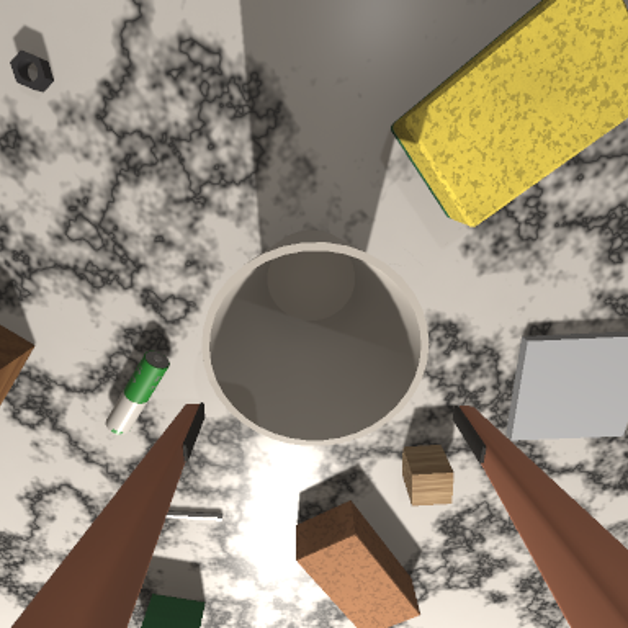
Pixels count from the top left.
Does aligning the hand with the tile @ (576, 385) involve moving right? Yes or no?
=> yes
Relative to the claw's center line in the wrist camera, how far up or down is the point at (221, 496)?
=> down by 18.0 cm
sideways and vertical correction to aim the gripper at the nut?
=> left by 15.8 cm; up by 12.2 cm
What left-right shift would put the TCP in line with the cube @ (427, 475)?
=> right by 8.1 cm
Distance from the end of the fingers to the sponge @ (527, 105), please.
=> approx. 17.3 cm
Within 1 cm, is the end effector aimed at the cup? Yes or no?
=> no
